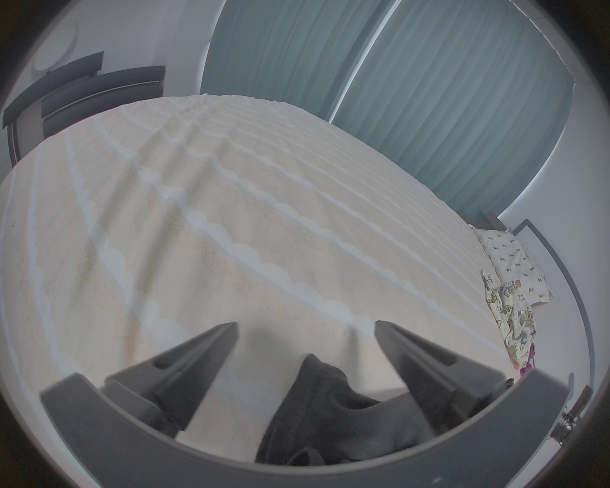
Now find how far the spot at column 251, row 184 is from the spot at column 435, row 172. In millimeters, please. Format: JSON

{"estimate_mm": 1556}

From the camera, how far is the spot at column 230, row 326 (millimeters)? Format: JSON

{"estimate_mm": 83}

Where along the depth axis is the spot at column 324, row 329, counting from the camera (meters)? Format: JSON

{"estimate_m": 0.112}

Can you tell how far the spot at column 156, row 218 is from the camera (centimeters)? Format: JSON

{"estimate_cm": 10.7}

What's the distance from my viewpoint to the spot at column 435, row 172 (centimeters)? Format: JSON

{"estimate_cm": 108.6}

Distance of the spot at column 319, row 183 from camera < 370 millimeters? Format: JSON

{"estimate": true}

